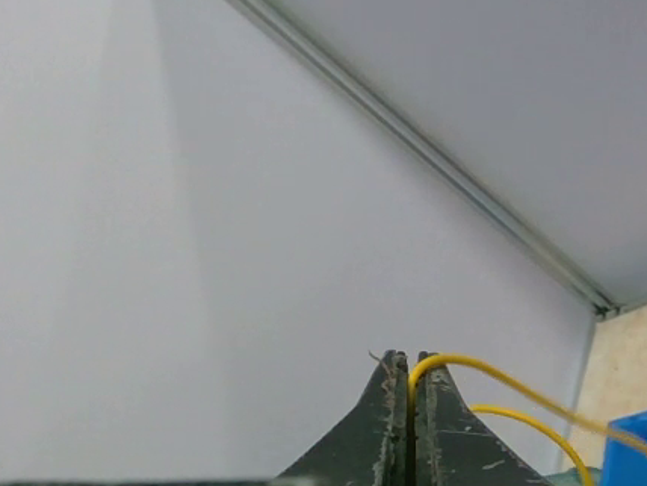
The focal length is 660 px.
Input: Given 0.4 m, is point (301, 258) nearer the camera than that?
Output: no
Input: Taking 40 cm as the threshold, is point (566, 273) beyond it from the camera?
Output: yes
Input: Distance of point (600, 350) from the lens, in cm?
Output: The camera is 96.8 cm from point (600, 350).
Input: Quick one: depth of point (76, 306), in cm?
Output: The camera is 72.1 cm from point (76, 306).
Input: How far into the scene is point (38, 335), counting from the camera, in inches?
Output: I'd estimate 27.3 in.
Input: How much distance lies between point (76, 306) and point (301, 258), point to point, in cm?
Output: Close to 27.4 cm.
